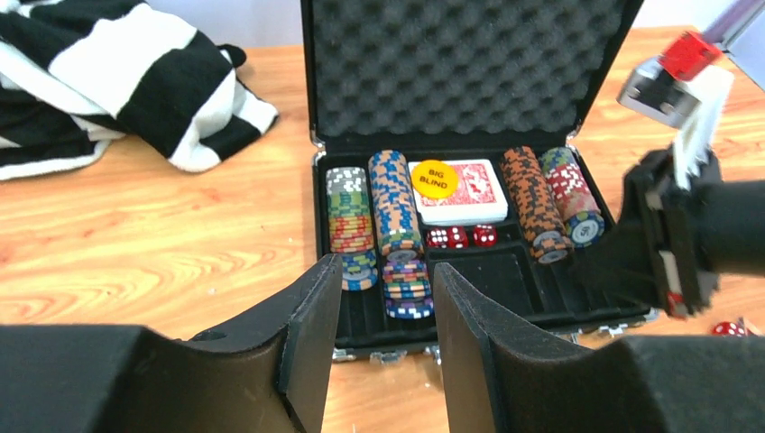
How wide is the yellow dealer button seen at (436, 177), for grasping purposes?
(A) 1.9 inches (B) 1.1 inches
A

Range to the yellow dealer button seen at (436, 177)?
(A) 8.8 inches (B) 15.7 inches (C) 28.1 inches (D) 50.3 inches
B

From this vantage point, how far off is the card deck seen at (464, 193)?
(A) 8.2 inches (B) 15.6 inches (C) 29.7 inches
B

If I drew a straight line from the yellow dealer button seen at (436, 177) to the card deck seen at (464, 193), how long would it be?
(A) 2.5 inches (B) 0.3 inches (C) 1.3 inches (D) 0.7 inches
C

